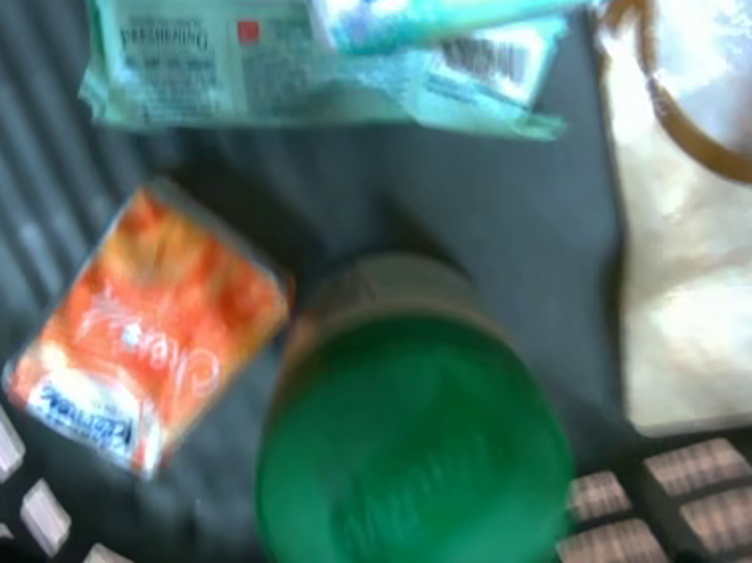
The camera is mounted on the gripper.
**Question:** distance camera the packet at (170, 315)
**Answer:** around 177 millimeters

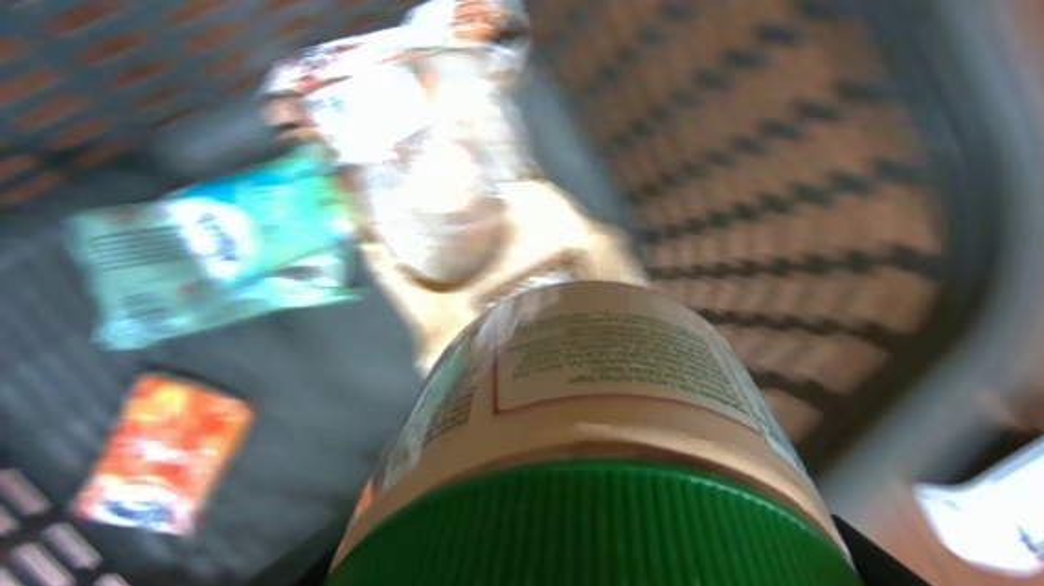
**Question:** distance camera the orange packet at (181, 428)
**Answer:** around 303 millimeters

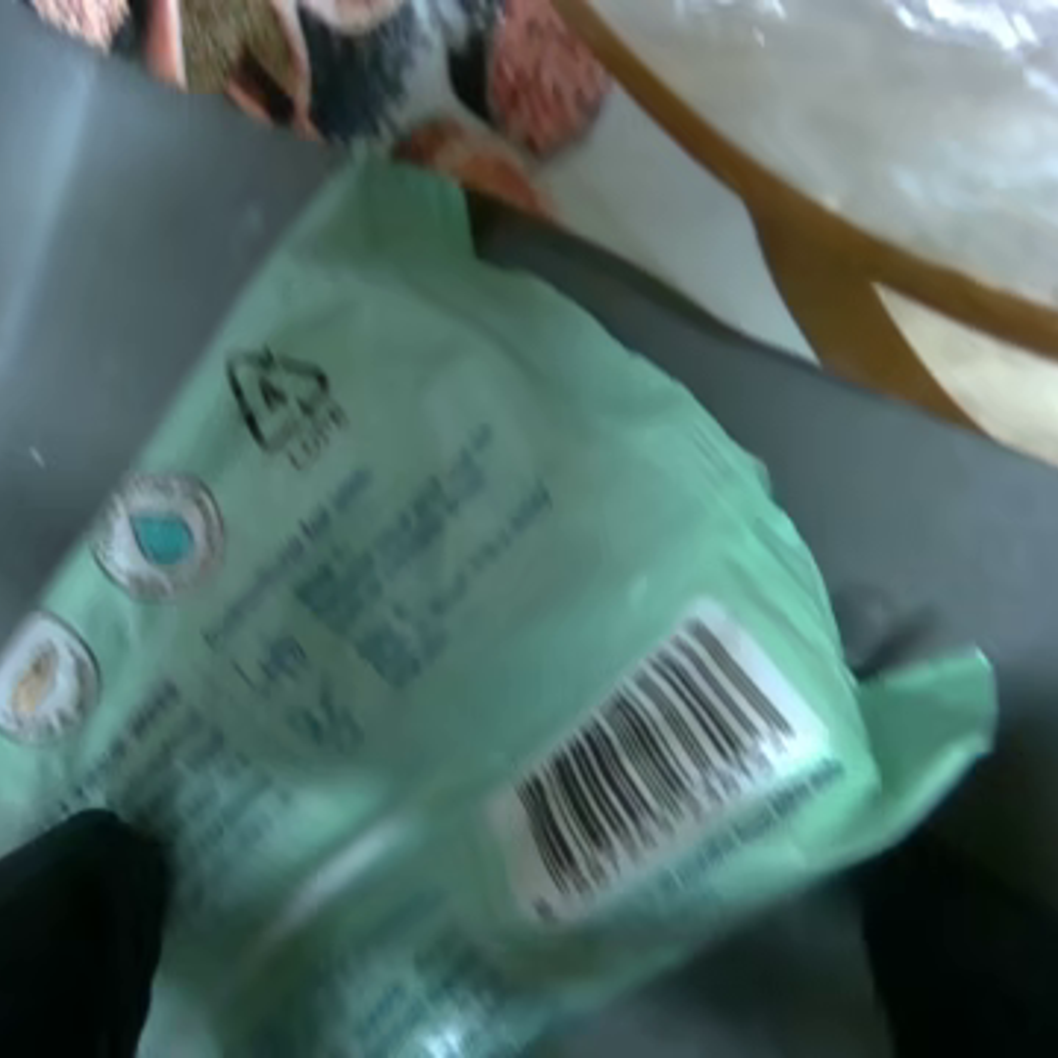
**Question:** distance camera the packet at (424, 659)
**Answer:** around 84 millimeters

